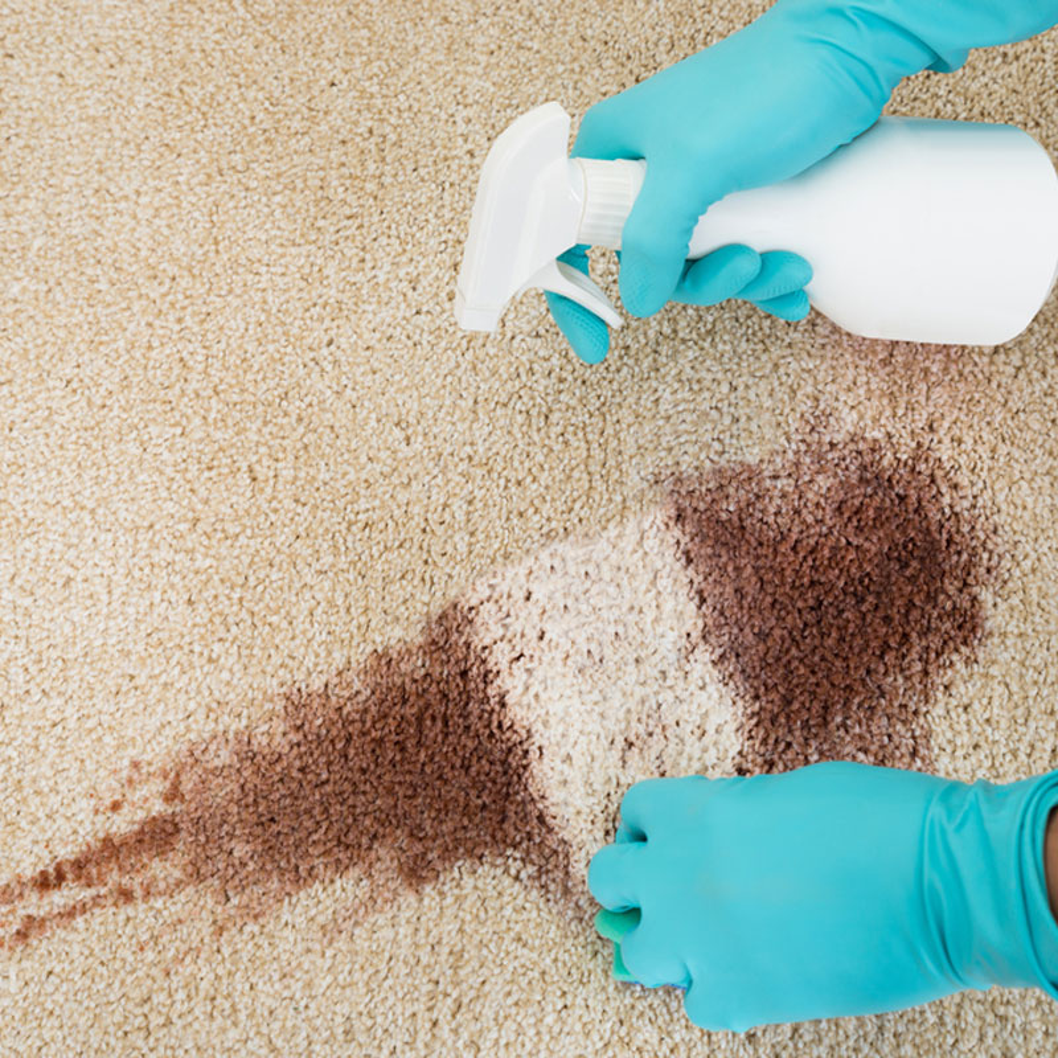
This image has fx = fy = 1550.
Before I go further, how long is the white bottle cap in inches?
1.3 inches or so.
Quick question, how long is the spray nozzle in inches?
It measures roughly 3.2 inches.
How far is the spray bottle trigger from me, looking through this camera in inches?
Somewhere near 23.5 inches.
